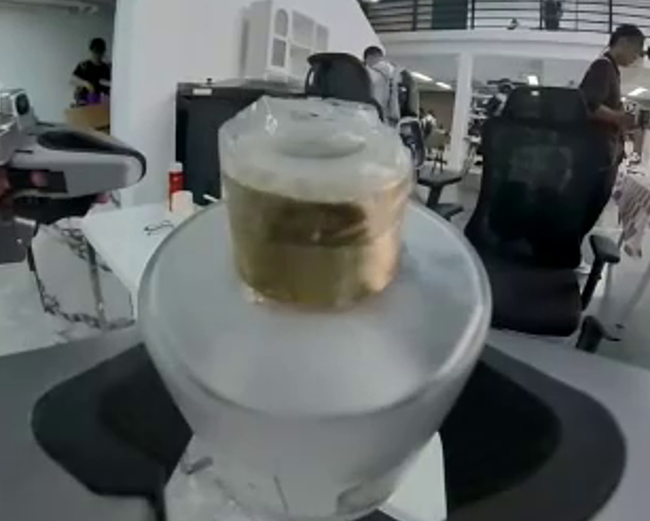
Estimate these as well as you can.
Camera distance of the spot at [316, 9] in metres? Tell me briefly. About 2.85 m from the camera.
Could you estimate how far the spot at [439, 49] is from the camera in metres? Tell me briefly. About 5.29 m from the camera.
Of the spot at [121, 202] and the spot at [460, 85], which sits deeper in the scene? Tell me briefly. The spot at [460, 85].
How much extra depth does the spot at [449, 3] have over the spot at [75, 244] in metres? Tell me briefly. About 3.52 m.
